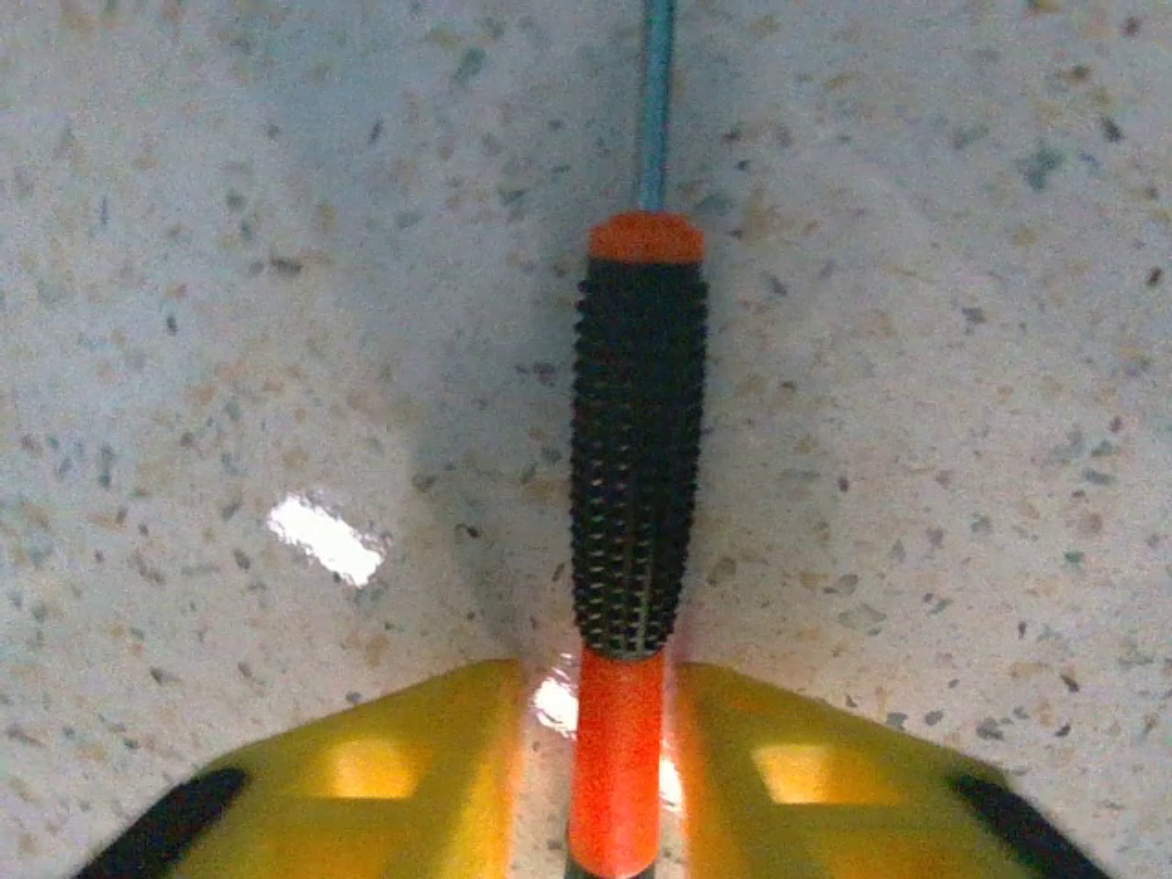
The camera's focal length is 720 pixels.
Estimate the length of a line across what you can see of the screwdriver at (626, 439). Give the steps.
Physical span ≈ 1.3 cm
Edge pixels: (571, 437), (697, 443)
Span in the image = √((697 − 571)² + (443 − 437)²) = 126 px
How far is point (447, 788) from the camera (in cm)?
6.1
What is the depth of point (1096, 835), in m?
0.097
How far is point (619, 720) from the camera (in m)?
0.082
